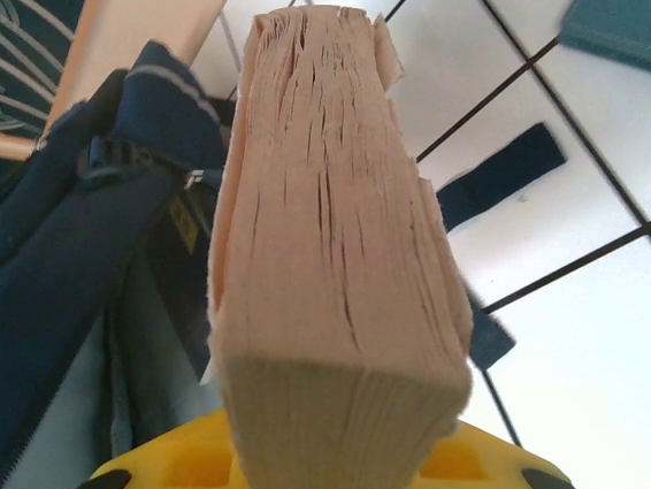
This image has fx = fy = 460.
> nearer the camera? pixel (x=416, y=32) or the thick book at pixel (x=336, y=237)
The thick book at pixel (x=336, y=237) is nearer the lens.
> I need to know: is pixel (x=535, y=238) over 50 centimetres from the camera?
Nope
> I'd like to know the distance between pixel (x=262, y=111) and the thick book at pixel (x=336, y=237). Round it.
Approximately 3 centimetres.
> So how far away from us is pixel (x=491, y=258) in this picture? Round it.
Depth: 24 centimetres.
> distance camera pixel (x=488, y=73)
Round it.
It's about 25 centimetres away.
> Which would the camera see as farther away: pixel (x=270, y=137) or pixel (x=91, y=63)?
Pixel (x=91, y=63) sits farther back.
> please estimate depth for pixel (x=262, y=111)
Round it.
7 centimetres.
